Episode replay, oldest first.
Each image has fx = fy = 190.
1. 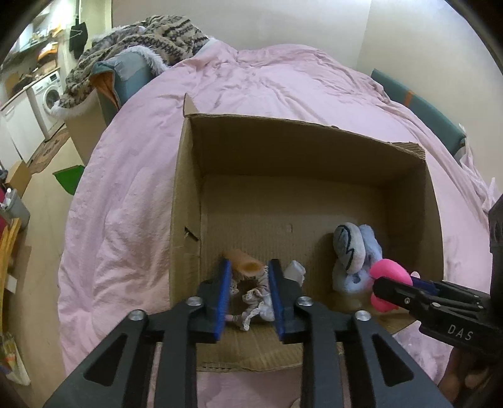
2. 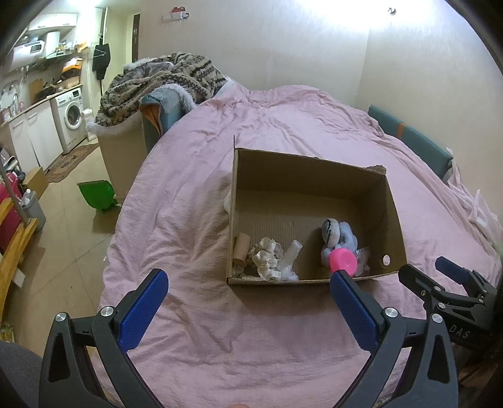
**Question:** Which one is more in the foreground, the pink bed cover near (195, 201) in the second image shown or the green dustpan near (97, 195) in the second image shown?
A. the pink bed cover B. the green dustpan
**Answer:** A

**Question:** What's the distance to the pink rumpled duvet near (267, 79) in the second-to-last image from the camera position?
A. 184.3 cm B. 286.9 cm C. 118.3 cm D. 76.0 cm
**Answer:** D

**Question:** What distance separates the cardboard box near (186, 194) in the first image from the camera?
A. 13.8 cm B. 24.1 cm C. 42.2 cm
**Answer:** A

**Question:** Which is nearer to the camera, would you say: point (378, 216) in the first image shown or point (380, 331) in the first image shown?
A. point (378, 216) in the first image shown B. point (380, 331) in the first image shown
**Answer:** B

